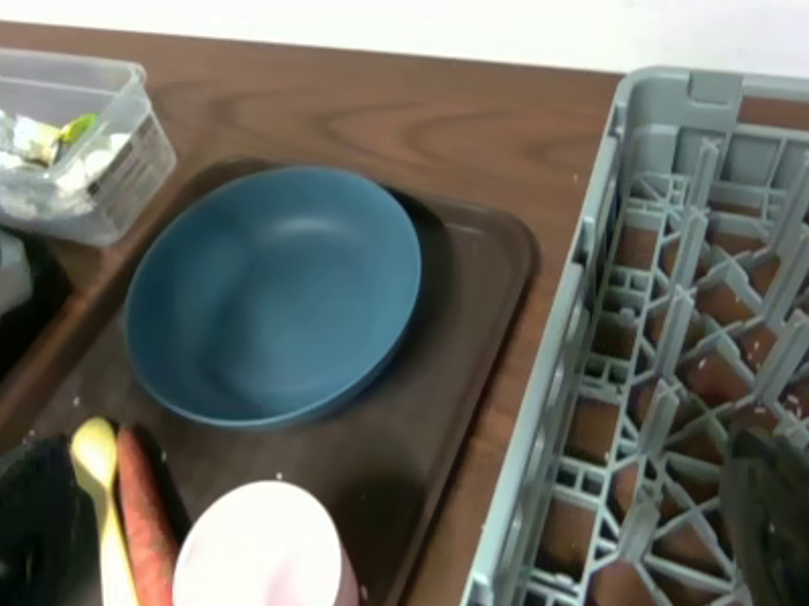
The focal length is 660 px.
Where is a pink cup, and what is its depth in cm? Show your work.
Pixel: (262, 566)
Edge pixels: (181, 548), (341, 548)
Span in pixels = 341 - 181 = 160 px
Physical span ~ 7.5 cm
Distance from the camera = focal length * physical span / span in pixels = 660 * 7.5 / 160 = 30.9 cm
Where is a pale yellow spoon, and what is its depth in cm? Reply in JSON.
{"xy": [96, 436], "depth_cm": 43.1}
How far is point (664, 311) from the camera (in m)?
0.404
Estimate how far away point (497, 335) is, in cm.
42.5
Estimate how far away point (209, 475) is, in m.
0.408
